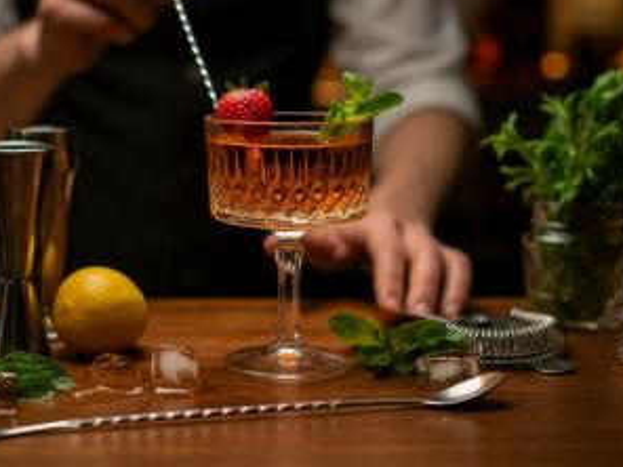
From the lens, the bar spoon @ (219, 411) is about 41.9 inches away.
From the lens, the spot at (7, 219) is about 44.4 inches away.
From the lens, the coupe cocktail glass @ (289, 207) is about 44.9 inches away.
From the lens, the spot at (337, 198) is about 45.1 inches away.
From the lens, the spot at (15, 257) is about 44.8 inches away.
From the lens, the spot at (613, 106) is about 49.7 inches away.
